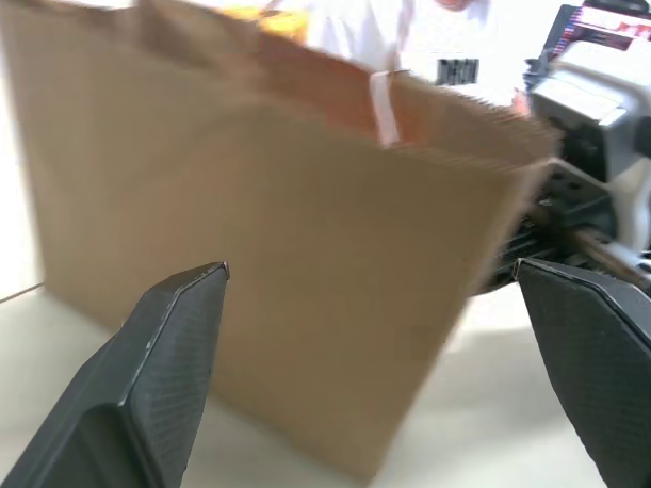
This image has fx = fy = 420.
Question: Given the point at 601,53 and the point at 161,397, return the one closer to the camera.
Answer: The point at 161,397

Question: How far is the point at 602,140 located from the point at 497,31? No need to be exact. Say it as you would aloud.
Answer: Eighty centimetres

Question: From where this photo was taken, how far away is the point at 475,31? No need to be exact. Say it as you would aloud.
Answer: Eighty-two centimetres

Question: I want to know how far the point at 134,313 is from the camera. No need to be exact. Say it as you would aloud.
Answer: Seven centimetres

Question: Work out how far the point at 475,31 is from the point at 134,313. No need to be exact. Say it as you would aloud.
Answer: Ninety-three centimetres

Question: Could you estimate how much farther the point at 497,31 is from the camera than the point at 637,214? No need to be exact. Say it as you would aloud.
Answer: Sixty-four centimetres

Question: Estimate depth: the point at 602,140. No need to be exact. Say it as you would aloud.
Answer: Seventeen centimetres

